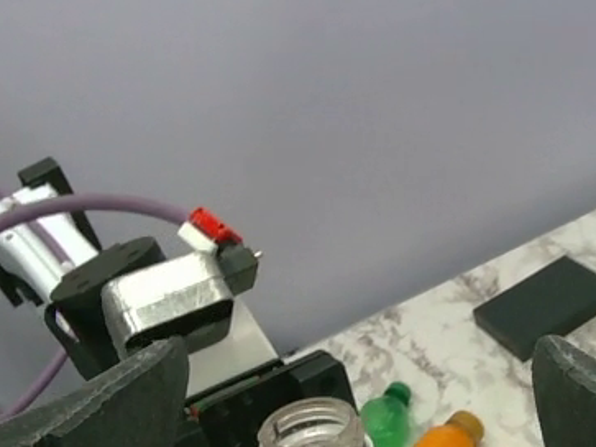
In this picture, how far from the camera is the spot at pixel (x=50, y=28) in m?
Approx. 0.706m.
Which one is less deep in the scene, the spot at pixel (x=20, y=431) or the spot at pixel (x=513, y=322)?
The spot at pixel (x=20, y=431).
Let me know the depth of the spot at pixel (x=467, y=311). Use m.
Approx. 0.849m.
closest to cam between the spot at pixel (x=445, y=250) and the spot at pixel (x=156, y=36)?
The spot at pixel (x=156, y=36).
What's the distance between the spot at pixel (x=445, y=250) and the spot at pixel (x=513, y=322) in m?
Approx. 0.208m.
The spot at pixel (x=417, y=301): less than 0.68m from camera?
No.
How far are the spot at pixel (x=417, y=301) and the spot at pixel (x=156, y=36) from each other in m?
Approx. 0.478m.
How far does the spot at pixel (x=467, y=311) sit from the spot at pixel (x=20, y=431) in m?
Approx. 0.805m.
